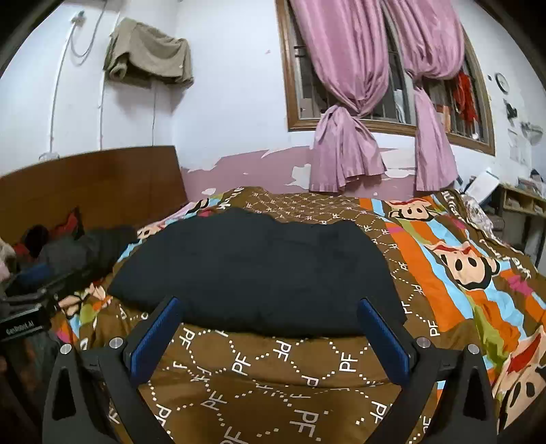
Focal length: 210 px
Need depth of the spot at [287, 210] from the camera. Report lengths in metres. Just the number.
1.041
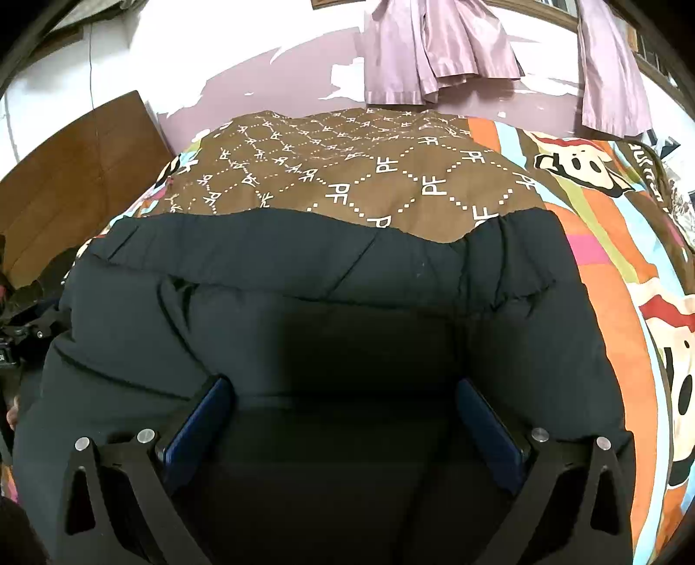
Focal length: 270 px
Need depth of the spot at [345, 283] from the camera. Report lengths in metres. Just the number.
0.137
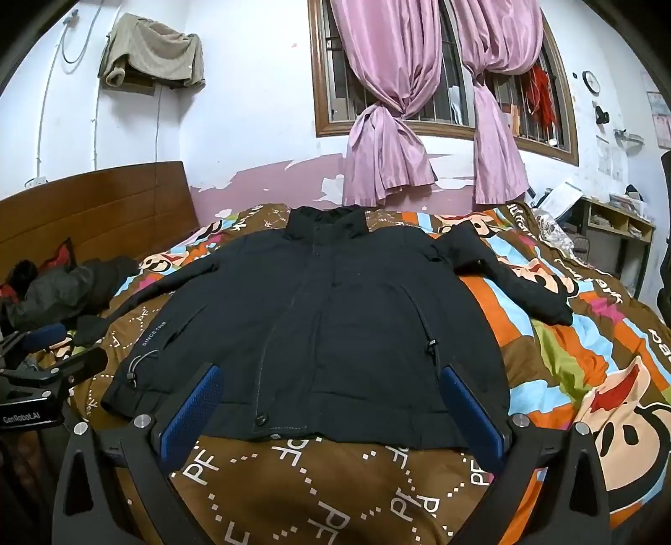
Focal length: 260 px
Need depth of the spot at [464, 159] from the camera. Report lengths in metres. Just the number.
1.165
